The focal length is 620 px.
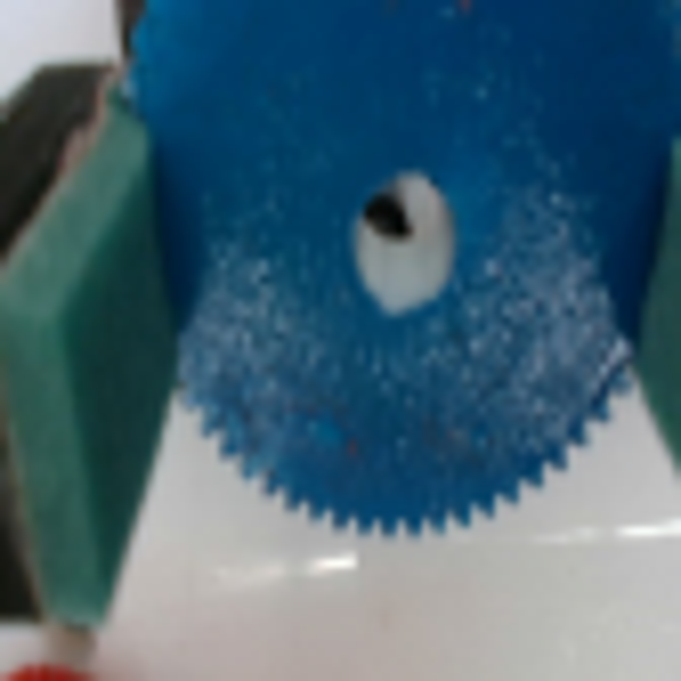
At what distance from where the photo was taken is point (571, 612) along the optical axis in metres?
0.293

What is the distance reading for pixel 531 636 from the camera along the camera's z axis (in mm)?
292

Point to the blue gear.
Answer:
(385, 304)

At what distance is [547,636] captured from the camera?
0.960 feet
